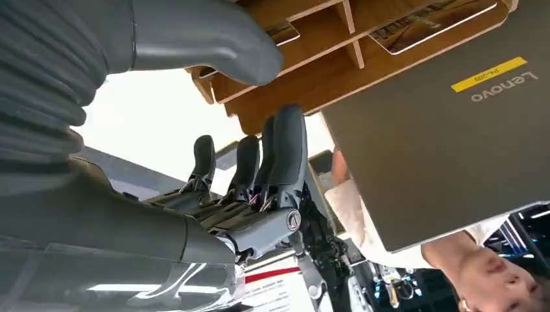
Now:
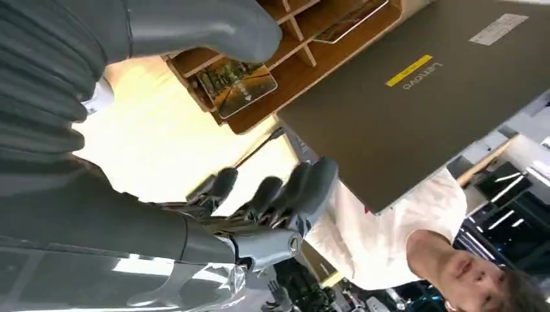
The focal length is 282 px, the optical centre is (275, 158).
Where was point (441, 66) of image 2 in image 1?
[534, 79]
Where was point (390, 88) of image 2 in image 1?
[457, 93]
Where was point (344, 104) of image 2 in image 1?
[391, 102]
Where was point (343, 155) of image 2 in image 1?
[373, 168]
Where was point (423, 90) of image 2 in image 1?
[496, 109]
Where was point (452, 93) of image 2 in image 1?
[534, 124]
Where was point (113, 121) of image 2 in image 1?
[133, 86]
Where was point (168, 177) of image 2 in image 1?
[190, 139]
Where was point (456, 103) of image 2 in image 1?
[536, 139]
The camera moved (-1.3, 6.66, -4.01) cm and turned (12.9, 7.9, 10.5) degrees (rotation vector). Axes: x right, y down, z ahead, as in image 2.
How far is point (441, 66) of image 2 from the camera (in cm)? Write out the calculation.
Match in image 1: (534, 79)
Lens distortion: small
Without the rotation = (534, 79) rotated by (-12.9, -7.9, -10.5) degrees = (450, 113)
Parallax in y = 113 - 66 = 47 px
Pixels from centre = 113 - 158 = -45 px
Depth = (focal length * move down - pixels from centre * move ahead) / parallax = (282 * 6.66 - (-45) * (-4.01)) / 47 = (1878.12 - 180.45) / 47 = 1697.67 / 47 = 36.1 cm
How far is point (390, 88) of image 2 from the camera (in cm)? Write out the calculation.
Match in image 1: (457, 93)
Lens distortion: small
Without the rotation = (457, 93) rotated by (-12.9, -7.9, -10.5) degrees = (394, 134)
Parallax in y = 134 - 88 = 46 px
Pixels from centre = 134 - 158 = -24 px
Depth = (focal length * move down - pixels from centre * move ahead) / parallax = (282 * 6.66 - (-24) * (-4.01)) / 46 = (1878.12 - 96.24) / 46 = 1781.88 / 46 = 38.7 cm
